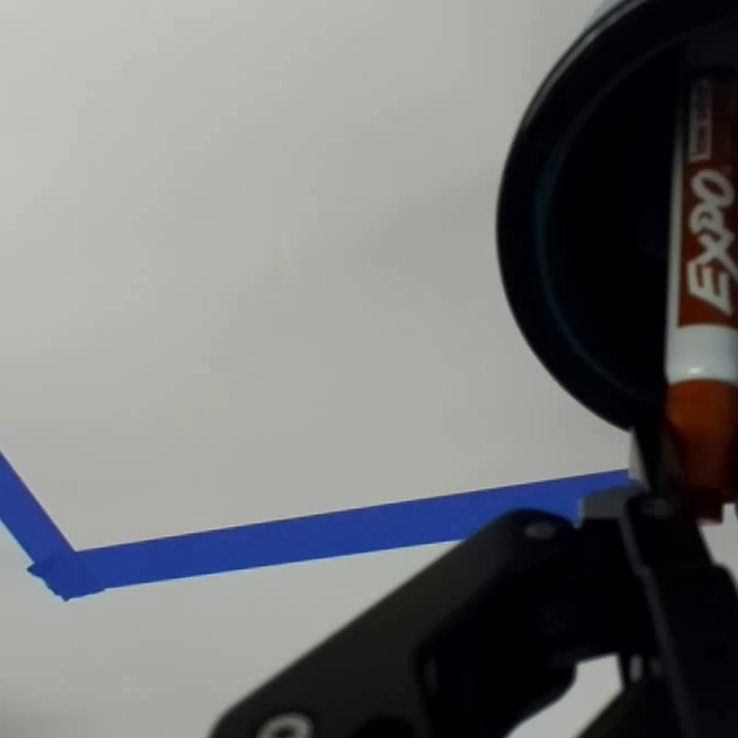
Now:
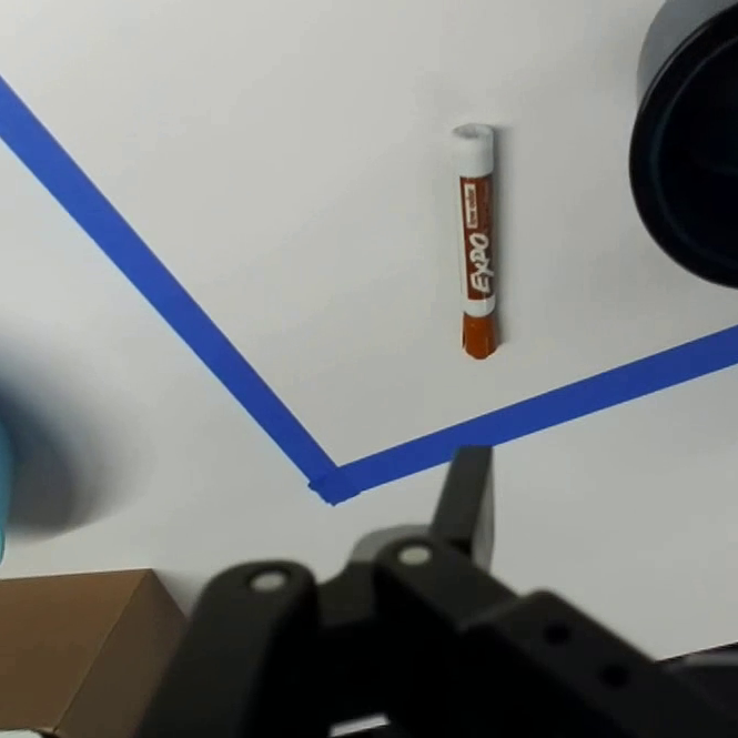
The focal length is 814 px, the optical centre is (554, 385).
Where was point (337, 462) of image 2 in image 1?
[76, 545]
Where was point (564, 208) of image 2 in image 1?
[431, 260]
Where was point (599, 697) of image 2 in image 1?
on the gripper
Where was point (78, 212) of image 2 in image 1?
out of view
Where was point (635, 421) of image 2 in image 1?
hidden
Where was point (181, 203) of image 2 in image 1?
out of view
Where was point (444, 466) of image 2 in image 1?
[225, 577]
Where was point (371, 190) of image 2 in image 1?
[152, 178]
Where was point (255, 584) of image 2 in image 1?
on the gripper
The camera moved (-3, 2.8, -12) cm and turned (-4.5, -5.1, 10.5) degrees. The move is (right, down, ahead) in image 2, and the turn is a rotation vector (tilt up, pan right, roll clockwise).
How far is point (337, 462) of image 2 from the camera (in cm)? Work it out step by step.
In image 1: (76, 545)
Lens distortion: small
With the camera's turn undone = (76, 545) rotated by (4.5, 5.1, -10.5) degrees = (204, 547)
Shift in x = 204 - 337 = -133 px
Pixels from centre = 204 - 554 = -350 px
Depth = (focal length · move right - pixels from centre · move ahead) / shift = (814 · (-3) - (-350) · (-12)) / (-133) = (-2442 - 4200) / (-133) = -6642 / (-133) = 49.9 cm
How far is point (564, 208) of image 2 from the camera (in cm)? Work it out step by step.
In image 1: (431, 260)
Lens distortion: small
With the camera's turn undone = (431, 260) rotated by (4.5, 5.1, -10.5) degrees = (476, 214)
Shift in x = 476 - 564 = -88 px
Pixels from centre = 476 - 554 = -78 px
Depth = (focal length · move right - pixels from centre · move ahead) / shift = (814 · (-3) - (-78) · (-12)) / (-88) = (-2442 - 936) / (-88) = -3378 / (-88) = 38.4 cm
